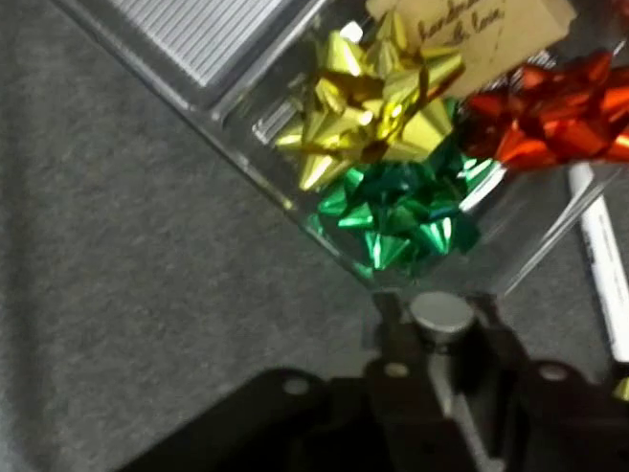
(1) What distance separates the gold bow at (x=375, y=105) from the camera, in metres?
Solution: 0.236 metres, roughly.
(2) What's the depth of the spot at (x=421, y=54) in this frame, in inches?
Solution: Depth: 9.3 inches.
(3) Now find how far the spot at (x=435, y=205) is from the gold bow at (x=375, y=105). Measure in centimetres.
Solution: Roughly 4.9 centimetres in a straight line.
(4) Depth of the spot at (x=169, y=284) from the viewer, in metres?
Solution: 0.288 metres from the camera.
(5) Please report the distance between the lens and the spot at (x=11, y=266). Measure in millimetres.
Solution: Approximately 280 millimetres.
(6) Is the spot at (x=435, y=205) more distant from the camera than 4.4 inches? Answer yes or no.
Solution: Yes
